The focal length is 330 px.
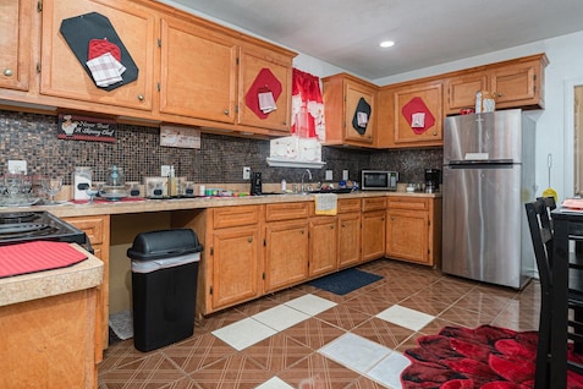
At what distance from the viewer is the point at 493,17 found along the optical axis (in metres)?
2.98

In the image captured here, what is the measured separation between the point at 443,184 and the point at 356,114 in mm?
1358

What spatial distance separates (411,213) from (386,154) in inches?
47.0

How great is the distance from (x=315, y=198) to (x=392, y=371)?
1705 mm

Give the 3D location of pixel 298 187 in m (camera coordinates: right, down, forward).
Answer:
(0.10, -0.09, 3.98)

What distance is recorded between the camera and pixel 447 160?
363 cm

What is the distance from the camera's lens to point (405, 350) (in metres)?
2.10

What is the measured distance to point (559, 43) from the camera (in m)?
3.36

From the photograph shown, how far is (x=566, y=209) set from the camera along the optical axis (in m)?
1.27

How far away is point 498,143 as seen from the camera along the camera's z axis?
3.24 meters

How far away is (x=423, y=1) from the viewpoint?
2.74 meters

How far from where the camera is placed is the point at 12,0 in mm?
1859

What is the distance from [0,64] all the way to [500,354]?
132 inches

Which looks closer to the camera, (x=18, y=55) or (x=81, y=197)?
(x=18, y=55)

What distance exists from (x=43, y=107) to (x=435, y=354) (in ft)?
9.49

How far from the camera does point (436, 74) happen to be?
4.32 m

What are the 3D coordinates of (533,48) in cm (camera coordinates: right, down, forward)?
(270, -163, 353)

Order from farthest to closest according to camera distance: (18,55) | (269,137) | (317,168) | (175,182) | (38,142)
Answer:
(317,168)
(269,137)
(175,182)
(38,142)
(18,55)

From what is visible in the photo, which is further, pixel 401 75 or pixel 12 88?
pixel 401 75

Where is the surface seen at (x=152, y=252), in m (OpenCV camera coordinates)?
(-0.86, 0.35, 2.10)

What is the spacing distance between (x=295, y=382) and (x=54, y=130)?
2235 mm

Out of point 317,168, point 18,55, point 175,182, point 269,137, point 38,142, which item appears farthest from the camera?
point 317,168
